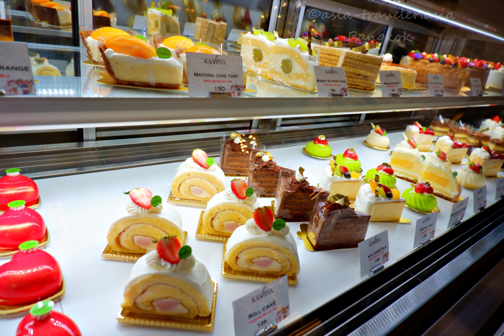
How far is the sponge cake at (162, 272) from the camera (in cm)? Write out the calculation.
Endpoints: (124, 288), (213, 287)
Physical span ≈ 10.2 cm
Span in pixels = √((213 − 124)² + (288 − 287)²) = 89 px
Focal length ≈ 320 px
Depth = focal length × physical span ÷ span in pixels = 320 × 10.2 ÷ 89 = 36.7 cm
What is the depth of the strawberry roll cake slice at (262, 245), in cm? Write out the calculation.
Endpoints: (224, 253), (297, 253)
Physical span ≈ 9.3 cm
Span in pixels = 297 − 224 = 73 px
Depth = focal length × physical span ÷ span in pixels = 320 × 9.3 ÷ 73 = 40.8 cm
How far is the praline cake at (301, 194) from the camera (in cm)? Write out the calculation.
Endpoints: (275, 194), (329, 194)
Physical span ≈ 9.6 cm
Span in pixels = 329 − 275 = 54 px
Depth = focal length × physical span ÷ span in pixels = 320 × 9.6 ÷ 54 = 56.9 cm
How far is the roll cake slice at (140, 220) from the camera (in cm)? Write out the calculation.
Endpoints: (107, 234), (183, 234)
Physical span ≈ 9.5 cm
Span in pixels = 183 − 107 = 76 px
Depth = focal length × physical span ÷ span in pixels = 320 × 9.5 ÷ 76 = 40.0 cm
